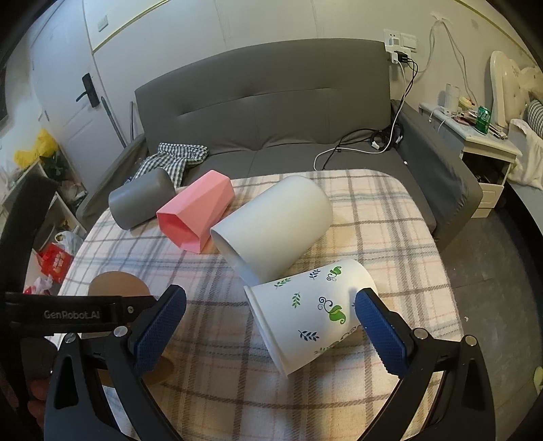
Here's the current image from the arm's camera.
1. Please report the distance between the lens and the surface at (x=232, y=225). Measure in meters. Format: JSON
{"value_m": 0.161}
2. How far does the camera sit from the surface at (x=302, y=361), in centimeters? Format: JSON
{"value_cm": 10.6}
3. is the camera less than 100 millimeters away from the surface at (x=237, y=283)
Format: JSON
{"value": false}
